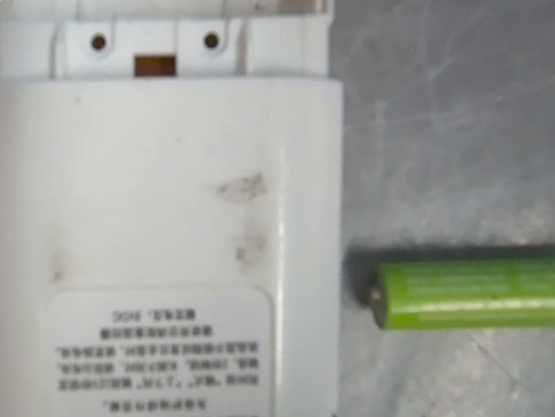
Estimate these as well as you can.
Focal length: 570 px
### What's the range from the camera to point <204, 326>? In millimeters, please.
Around 78 mm.

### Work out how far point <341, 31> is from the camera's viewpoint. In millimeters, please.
It's about 98 mm away.

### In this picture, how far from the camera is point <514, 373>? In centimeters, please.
That's 10.8 cm.

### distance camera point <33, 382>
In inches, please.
2.9 in or so.

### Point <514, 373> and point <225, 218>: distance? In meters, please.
That's roughly 0.061 m.

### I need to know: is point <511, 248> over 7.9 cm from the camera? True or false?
true

